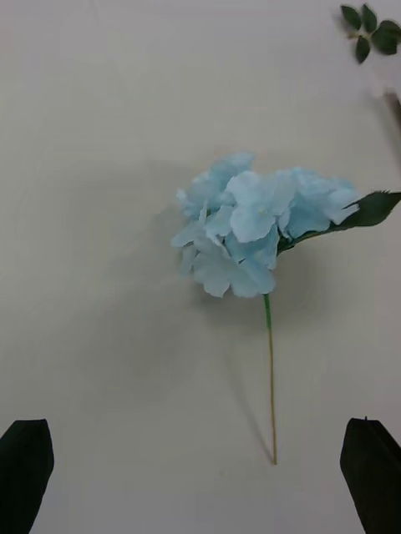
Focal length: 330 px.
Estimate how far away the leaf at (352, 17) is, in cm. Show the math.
Physical span ≈ 4.2 cm
Endpoints: (341, 6), (360, 25)
Span in the image = √((360 − 341)² + (25 − 6)²) = 27 px
Depth = focal length × physical span / span in the image = 330 × 4.2 / 27 = 51.3 cm
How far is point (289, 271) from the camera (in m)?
0.369
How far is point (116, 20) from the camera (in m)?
0.363
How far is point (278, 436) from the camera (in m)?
0.323
